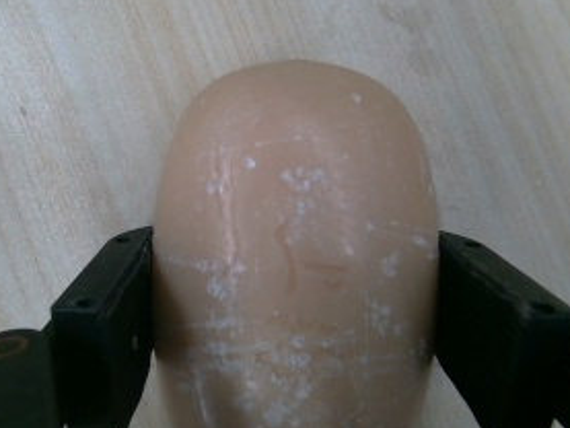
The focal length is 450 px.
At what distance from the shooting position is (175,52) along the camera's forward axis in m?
0.103

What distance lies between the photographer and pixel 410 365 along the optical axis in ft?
0.261

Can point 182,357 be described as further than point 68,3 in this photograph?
No

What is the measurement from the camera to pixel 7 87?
98 mm

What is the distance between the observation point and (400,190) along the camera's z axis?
0.261 ft

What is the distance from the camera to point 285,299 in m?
0.070

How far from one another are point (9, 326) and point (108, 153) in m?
0.048

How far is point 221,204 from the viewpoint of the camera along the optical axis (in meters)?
0.073

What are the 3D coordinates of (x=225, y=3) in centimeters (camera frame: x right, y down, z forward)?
(-1.4, -4.9, 10.4)

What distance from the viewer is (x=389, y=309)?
75mm

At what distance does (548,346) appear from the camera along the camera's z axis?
0.223ft

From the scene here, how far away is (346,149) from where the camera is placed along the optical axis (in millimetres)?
76

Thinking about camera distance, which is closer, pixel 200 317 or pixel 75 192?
pixel 200 317

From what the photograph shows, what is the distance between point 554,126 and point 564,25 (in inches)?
0.95

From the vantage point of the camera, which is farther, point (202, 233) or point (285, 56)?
point (285, 56)

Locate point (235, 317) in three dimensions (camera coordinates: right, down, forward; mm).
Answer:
(-8, 17, 71)

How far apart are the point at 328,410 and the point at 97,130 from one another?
78 mm

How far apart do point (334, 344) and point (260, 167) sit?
31 mm

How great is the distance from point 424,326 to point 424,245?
15 millimetres

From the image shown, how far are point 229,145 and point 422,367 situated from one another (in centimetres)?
5.3

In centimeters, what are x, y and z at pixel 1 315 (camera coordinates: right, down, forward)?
(-6.8, 2.5, 10.1)
